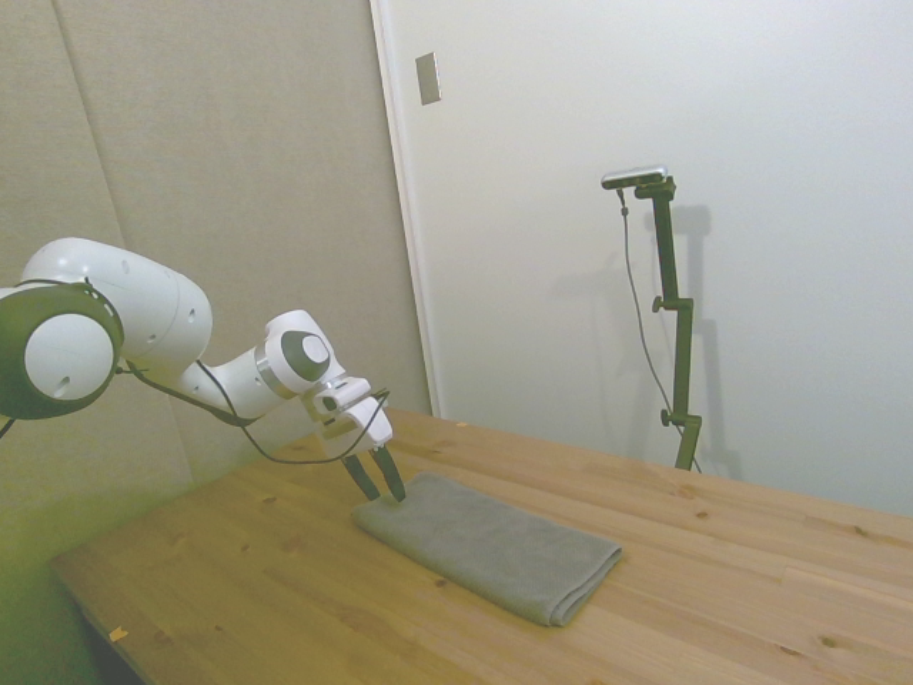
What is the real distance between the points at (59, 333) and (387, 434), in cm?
49.7
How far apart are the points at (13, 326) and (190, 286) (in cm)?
22.1
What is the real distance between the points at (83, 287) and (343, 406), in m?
0.420
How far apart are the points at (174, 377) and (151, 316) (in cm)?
13.2
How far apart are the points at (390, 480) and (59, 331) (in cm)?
55.1
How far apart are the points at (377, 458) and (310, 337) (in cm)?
21.7
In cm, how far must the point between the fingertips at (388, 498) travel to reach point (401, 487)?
5.2
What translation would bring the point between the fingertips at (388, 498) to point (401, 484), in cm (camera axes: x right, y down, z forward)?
2.5, -3.3, -3.5
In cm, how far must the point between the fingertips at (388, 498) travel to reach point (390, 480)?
6.4
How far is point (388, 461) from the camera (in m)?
0.896
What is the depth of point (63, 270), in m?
0.513
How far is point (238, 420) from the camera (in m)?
0.833
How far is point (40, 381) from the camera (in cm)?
42.5
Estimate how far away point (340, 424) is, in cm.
91.8
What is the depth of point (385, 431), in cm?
86.1
